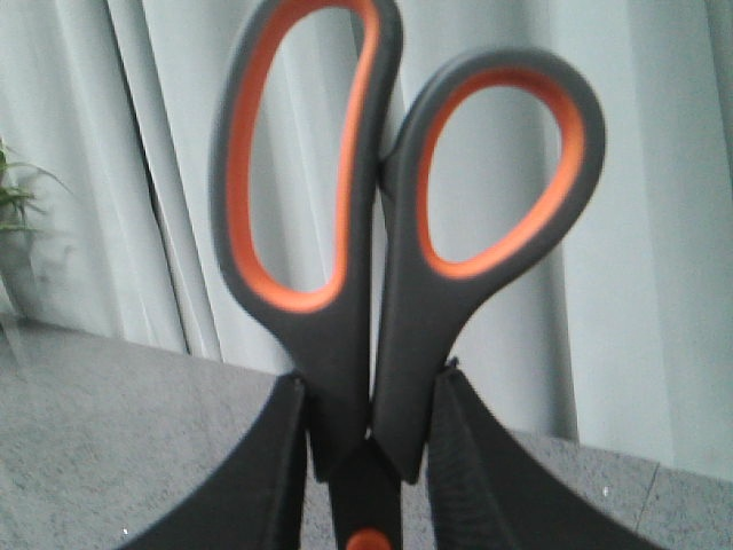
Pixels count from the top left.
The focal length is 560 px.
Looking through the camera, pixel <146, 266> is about 73.3 centimeters away.
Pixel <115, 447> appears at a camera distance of 53.3 centimeters.
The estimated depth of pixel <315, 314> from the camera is 12.0 centimeters.
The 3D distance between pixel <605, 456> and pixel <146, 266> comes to 57.8 centimeters.
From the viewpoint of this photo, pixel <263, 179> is 61.8 centimeters away.
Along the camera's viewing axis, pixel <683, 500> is 37.9 centimeters out.
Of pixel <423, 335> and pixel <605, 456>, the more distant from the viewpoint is pixel <605, 456>.
